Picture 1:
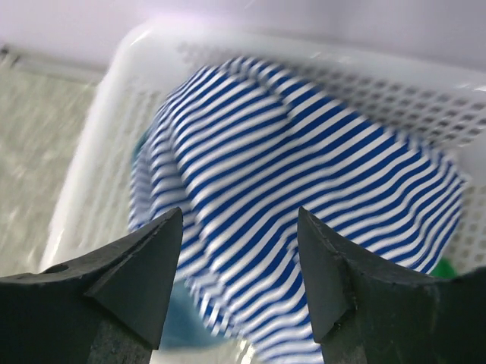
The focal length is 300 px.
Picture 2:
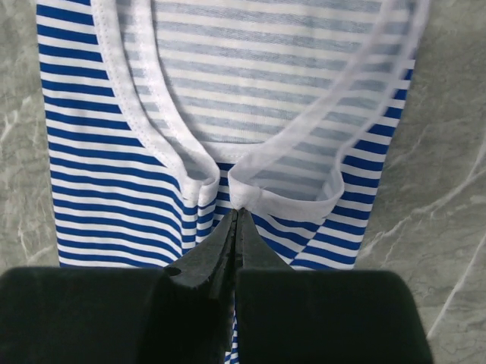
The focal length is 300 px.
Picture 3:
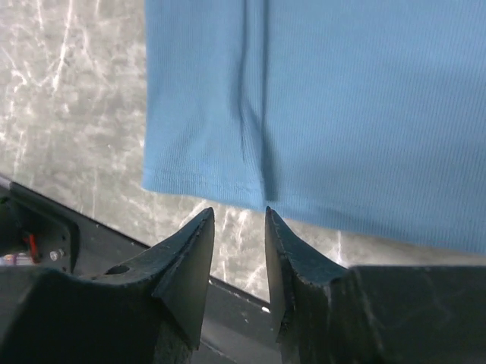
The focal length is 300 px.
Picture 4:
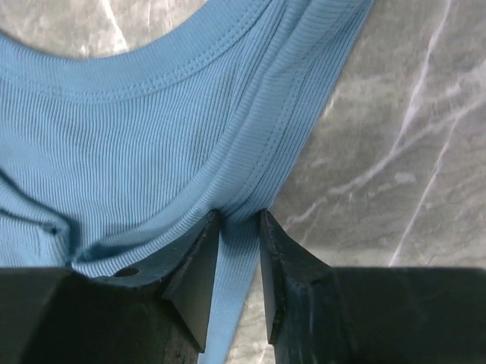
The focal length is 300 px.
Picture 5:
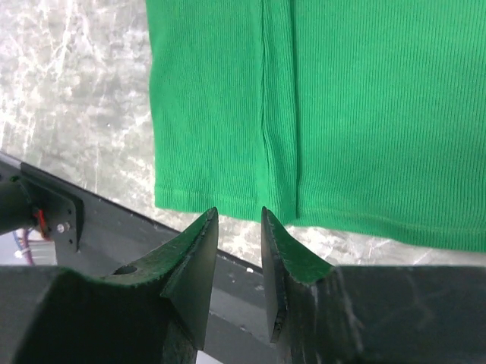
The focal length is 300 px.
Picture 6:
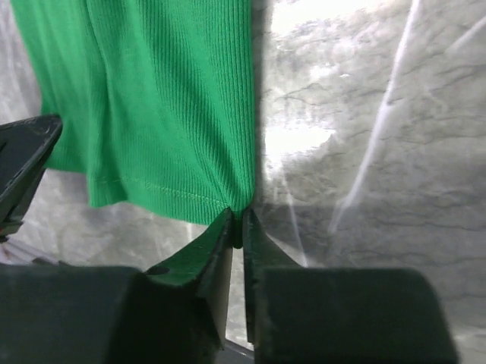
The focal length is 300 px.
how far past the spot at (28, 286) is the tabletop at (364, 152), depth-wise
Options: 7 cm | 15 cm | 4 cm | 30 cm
7 cm
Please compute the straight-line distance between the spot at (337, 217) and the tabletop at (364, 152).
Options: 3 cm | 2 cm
3 cm
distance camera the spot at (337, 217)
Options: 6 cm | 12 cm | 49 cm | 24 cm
12 cm
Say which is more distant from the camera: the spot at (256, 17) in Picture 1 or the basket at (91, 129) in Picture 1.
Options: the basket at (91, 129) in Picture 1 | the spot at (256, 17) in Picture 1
the basket at (91, 129) in Picture 1
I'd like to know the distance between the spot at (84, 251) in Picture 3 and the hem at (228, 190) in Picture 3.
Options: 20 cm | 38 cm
20 cm
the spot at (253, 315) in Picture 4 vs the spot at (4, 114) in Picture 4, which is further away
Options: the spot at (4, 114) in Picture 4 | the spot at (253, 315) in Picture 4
the spot at (253, 315) in Picture 4
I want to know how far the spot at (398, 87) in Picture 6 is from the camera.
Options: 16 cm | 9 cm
9 cm
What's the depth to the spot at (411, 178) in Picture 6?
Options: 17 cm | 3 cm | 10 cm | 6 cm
10 cm
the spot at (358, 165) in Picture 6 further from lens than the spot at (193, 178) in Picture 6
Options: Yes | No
No
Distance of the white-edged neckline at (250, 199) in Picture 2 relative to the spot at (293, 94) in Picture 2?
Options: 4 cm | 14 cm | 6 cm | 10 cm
6 cm
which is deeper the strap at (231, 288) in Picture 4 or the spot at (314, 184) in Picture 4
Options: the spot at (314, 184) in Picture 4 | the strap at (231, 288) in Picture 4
the strap at (231, 288) in Picture 4
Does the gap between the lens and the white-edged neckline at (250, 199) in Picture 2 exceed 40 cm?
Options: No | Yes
No
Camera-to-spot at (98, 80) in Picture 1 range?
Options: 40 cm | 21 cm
40 cm
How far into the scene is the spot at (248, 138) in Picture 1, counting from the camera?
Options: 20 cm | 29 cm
20 cm
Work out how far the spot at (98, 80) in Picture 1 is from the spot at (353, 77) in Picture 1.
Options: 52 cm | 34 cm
34 cm
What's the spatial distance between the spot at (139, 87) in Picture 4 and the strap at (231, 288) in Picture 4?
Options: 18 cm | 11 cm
11 cm
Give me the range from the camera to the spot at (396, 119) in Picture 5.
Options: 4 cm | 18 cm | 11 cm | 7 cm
18 cm
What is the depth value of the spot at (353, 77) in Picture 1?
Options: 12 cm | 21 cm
21 cm
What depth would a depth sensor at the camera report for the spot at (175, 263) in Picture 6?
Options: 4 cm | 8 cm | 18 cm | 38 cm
8 cm
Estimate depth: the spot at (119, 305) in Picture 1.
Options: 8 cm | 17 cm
8 cm
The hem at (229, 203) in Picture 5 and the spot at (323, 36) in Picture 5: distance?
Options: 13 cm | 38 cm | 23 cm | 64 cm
13 cm
